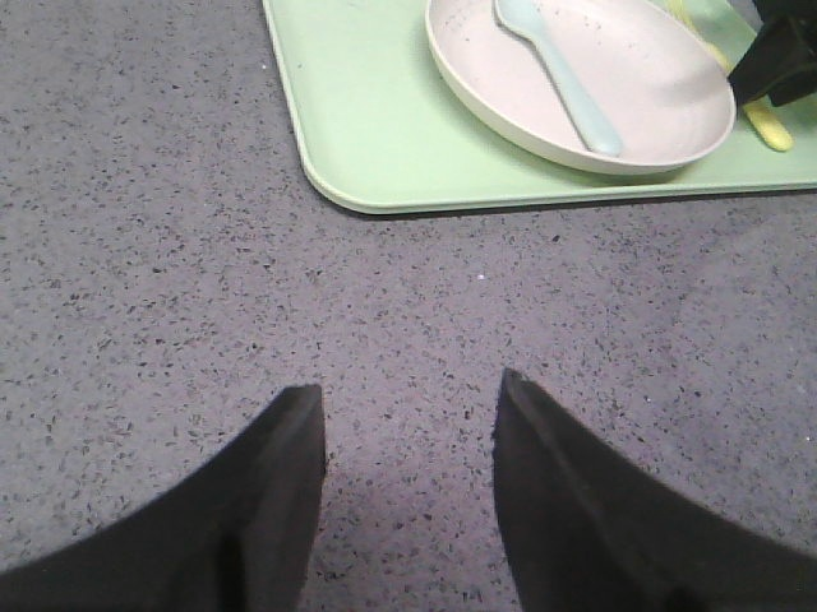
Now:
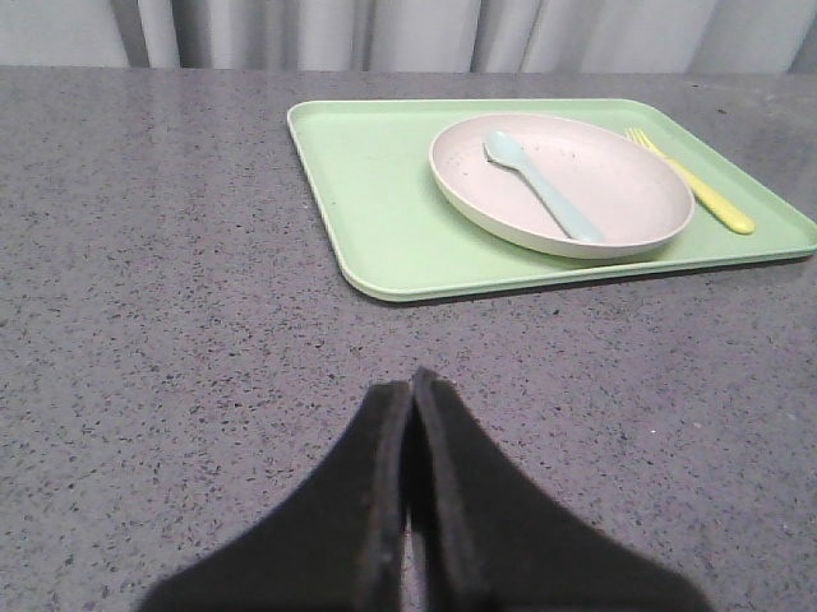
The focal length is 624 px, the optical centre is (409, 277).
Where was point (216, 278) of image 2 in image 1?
[142, 160]
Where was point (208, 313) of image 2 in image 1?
[129, 209]
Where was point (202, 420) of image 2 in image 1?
[113, 359]
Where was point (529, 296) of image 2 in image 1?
[526, 215]
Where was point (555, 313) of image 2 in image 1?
[555, 239]
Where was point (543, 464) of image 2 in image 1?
hidden
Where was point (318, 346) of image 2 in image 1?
[267, 265]
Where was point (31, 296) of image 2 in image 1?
out of view
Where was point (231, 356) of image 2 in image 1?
[156, 272]
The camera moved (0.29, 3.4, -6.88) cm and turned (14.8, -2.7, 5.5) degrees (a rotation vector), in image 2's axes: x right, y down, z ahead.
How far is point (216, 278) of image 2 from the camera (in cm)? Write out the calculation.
In image 1: (142, 160)
Lens distortion: small
With the camera's turn undone = (142, 160) rotated by (-14.8, 2.7, -5.5) degrees = (177, 347)
Shift in y = 347 - 278 = 69 px
Pixels from centre = 347 - 277 = 70 px
Depth = (focal length · move down - pixels from centre · move ahead) / shift = (624 · 3.4 - 70 · (-6.88)) / 69 = (2121.6 - (-481.6)) / 69 = 2603.2 / 69 = 37.7 cm
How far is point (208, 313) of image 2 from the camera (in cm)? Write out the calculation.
In image 1: (129, 209)
Lens distortion: small
With the camera's turn undone = (129, 209) rotated by (-14.8, 2.7, -5.5) degrees = (164, 396)
Shift in y = 396 - 313 = 83 px
Pixels from centre = 396 - 277 = 119 px
Depth = (focal length · move down - pixels from centre · move ahead) / shift = (624 · 3.4 - 119 · (-6.88)) / 83 = (2121.6 - (-818.72)) / 83 = 2940.32 / 83 = 35.4 cm
